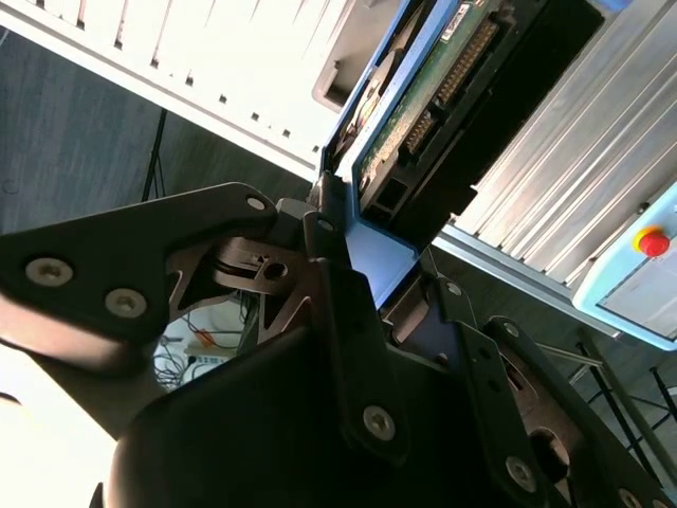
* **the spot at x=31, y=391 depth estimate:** 6.6 centimetres
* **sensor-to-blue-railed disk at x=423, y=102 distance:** 11.6 centimetres
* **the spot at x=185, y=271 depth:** 9.3 centimetres
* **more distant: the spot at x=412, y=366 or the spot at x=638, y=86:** The spot at x=638, y=86
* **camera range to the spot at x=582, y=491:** 8.7 centimetres
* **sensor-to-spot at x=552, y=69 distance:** 10.0 centimetres
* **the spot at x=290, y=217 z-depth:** 11.7 centimetres
